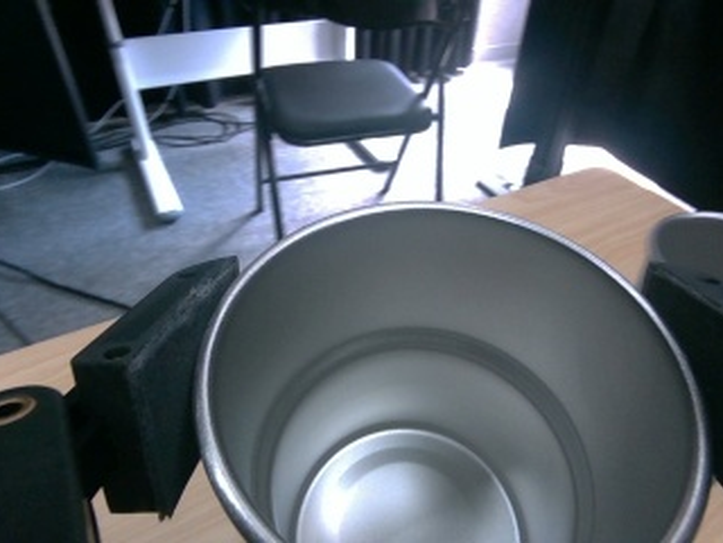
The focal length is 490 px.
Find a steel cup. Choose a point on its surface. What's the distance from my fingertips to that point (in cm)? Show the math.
Where the fingertips would meet: at (435, 304), depth ~ 11.4 cm
Steel cup: at (446, 374), depth ~ 11.1 cm
Forward = object depth - fingertip depth = 11.1 - 11.4 = -0.3 cm
Right of the fingertips ~ 0.2 cm
Down from the fingertips ~ 1.6 cm
Total distance = sqrt(forward**2 + right**2 + down**2) = sqrt((-0.3)**2 + 0.2**2 + 1.6**2) = 1.6 cm
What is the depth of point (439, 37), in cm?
224.4
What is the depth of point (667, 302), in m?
0.083
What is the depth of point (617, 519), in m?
0.075
